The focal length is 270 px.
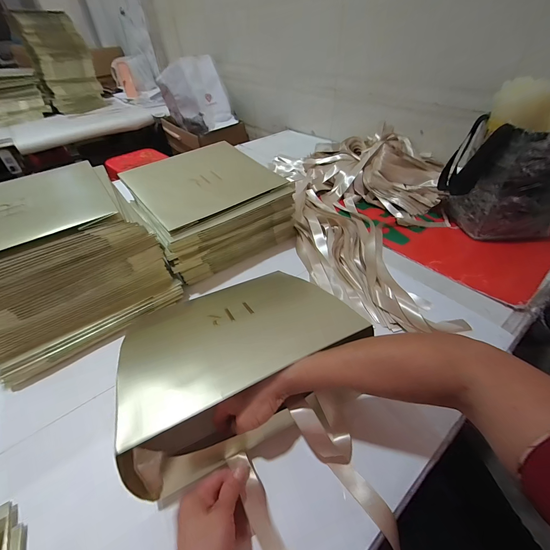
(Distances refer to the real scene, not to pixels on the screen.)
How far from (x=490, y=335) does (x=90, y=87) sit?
2.569 m

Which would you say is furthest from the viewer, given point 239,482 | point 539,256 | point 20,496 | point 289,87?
point 289,87

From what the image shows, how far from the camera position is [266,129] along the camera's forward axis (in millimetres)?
1533

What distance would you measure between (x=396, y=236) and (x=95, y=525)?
0.767 meters

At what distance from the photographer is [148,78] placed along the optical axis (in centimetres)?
220.5

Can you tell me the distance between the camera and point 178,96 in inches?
55.27

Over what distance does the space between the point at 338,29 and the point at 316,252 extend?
0.962 metres

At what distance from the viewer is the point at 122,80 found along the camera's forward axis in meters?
2.049

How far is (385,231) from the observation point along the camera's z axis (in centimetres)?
68.9

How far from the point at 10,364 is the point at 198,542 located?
1.340 ft

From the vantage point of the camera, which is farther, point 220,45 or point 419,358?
point 220,45

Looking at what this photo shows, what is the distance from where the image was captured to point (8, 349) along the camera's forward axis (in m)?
0.435

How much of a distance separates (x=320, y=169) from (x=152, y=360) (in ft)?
2.446

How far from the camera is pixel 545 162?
504 millimetres

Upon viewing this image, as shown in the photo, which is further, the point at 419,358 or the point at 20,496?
the point at 20,496

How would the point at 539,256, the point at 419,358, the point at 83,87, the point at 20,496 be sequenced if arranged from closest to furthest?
the point at 419,358 → the point at 20,496 → the point at 539,256 → the point at 83,87

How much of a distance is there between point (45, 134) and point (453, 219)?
2085 mm

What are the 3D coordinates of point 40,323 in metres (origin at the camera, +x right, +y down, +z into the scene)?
(-0.394, 0.082, 0.451)

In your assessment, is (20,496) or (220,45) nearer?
(20,496)

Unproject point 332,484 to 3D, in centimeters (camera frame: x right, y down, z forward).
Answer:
(7.1, 26.0, 33.3)

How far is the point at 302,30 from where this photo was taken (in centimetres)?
115.1

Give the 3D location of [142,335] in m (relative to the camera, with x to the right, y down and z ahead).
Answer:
(-0.241, 0.111, 0.488)

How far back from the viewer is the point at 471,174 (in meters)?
0.613
